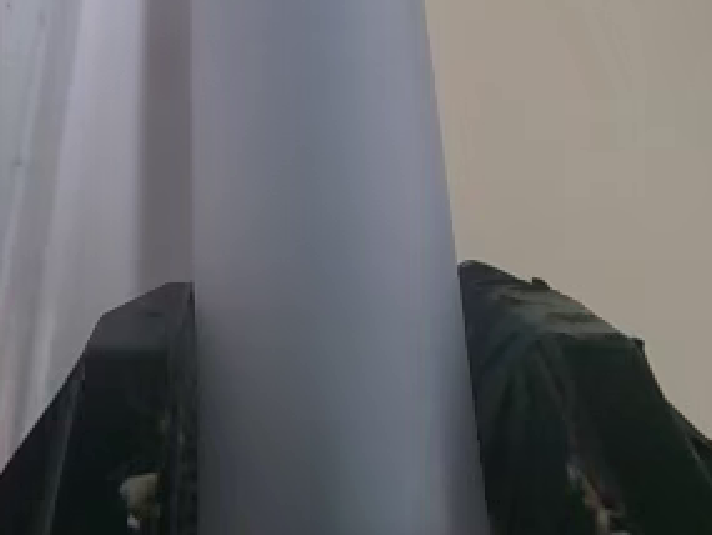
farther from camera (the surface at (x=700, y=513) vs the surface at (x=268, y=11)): the surface at (x=268, y=11)
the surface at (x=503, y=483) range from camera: 3.2 in
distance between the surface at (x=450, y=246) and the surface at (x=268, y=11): 1.2 in
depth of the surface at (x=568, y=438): 2.7 in
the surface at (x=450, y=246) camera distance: 3.7 in
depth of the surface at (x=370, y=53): 3.8 in
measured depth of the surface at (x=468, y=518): 3.3 in
